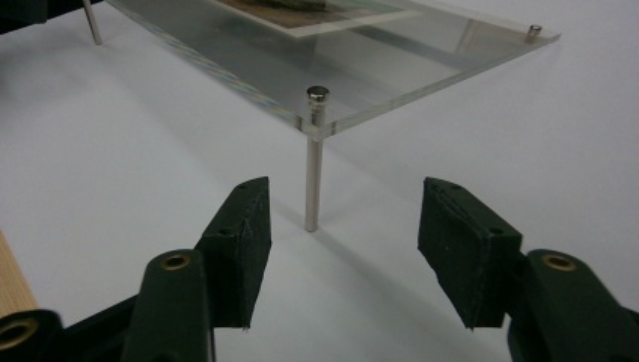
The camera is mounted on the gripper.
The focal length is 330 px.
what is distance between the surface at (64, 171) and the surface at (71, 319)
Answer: 10.8 cm
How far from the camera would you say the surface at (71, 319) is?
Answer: 12.8 cm
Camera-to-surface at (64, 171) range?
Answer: 19.7 cm
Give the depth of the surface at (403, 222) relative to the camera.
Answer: 15.5 cm
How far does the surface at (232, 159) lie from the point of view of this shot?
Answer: 19.3 cm
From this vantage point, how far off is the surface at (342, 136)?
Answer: 19.8 cm
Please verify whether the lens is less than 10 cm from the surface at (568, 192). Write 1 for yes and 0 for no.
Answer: 0
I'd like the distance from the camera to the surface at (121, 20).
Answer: 34.7 cm
